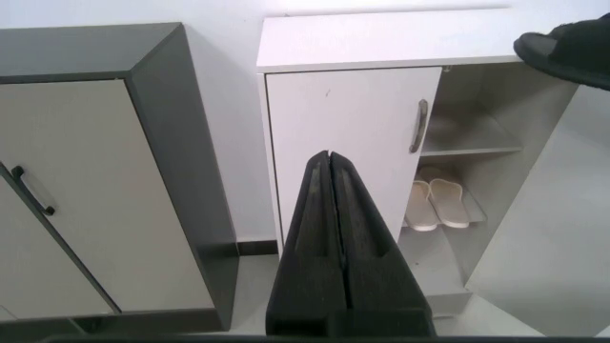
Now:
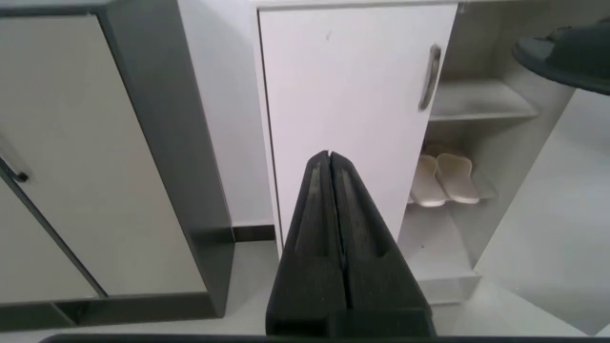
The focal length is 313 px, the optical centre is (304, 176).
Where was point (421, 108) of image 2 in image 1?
[412, 151]
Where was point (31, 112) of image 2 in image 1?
[61, 157]
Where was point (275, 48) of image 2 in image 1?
[280, 103]
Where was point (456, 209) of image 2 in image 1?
[449, 227]
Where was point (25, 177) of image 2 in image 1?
[52, 211]
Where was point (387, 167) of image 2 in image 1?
[382, 200]
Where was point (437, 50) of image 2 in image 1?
[425, 102]
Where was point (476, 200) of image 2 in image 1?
[466, 224]
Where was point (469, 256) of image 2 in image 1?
[461, 274]
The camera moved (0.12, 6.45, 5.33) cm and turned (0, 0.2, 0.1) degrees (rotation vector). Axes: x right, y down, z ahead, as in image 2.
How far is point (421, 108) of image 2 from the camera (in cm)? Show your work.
In image 1: (412, 151)
Lens distortion: small
Without the rotation = (412, 151) rotated by (0, -0.2, -0.1) degrees = (411, 151)
Disparity in y = 151 - 108 = 43 px
Pixels from centre = 151 - 176 = -25 px
Depth = (focal length · move down - pixels from centre · move ahead) / disparity = (313 · 6.45 - (-25) · 5.33) / 43 = (2018.85 - (-133.25)) / 43 = 2152.1 / 43 = 50.0 cm
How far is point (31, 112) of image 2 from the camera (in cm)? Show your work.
In image 1: (61, 157)
Lens distortion: small
Without the rotation = (61, 157) rotated by (0, -0.2, -0.1) degrees = (59, 157)
Disparity in y = 157 - 112 = 45 px
Pixels from centre = 157 - 176 = -19 px
Depth = (focal length · move down - pixels from centre · move ahead) / disparity = (313 · 6.45 - (-19) · 5.33) / 45 = (2018.85 - (-101.27)) / 45 = 2120.12 / 45 = 47.1 cm
